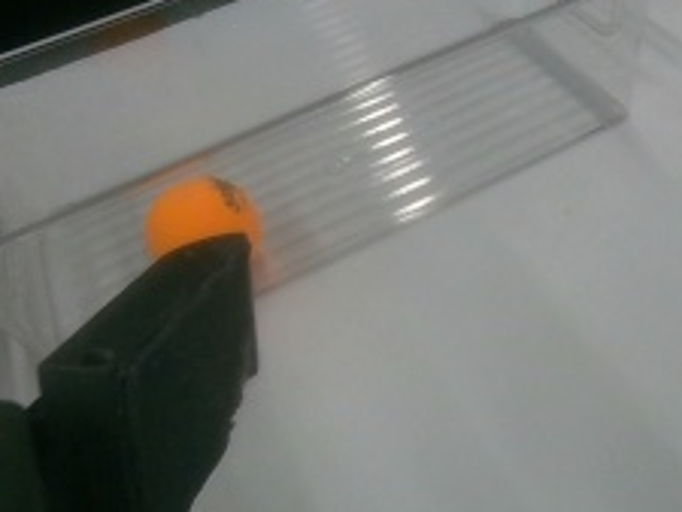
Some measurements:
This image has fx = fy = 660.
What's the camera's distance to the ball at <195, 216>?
About 8.7in
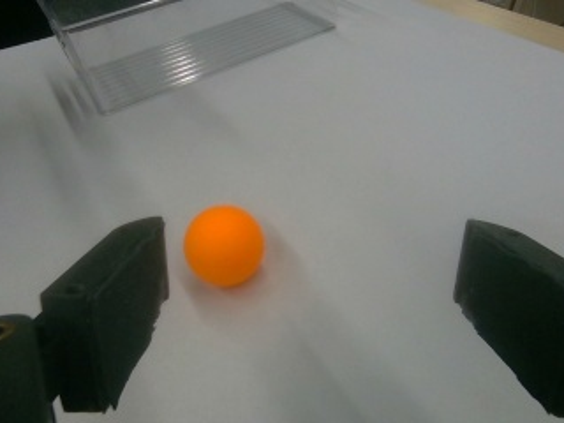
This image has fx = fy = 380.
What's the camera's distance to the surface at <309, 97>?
About 12.5in
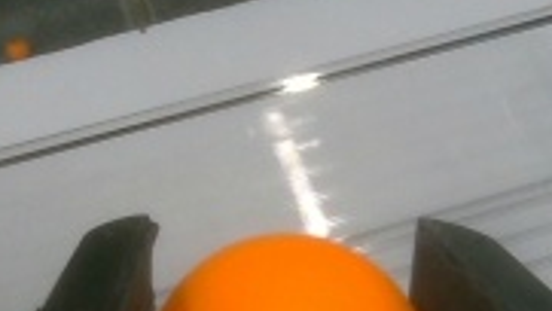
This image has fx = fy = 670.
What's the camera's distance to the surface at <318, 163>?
About 8.5in
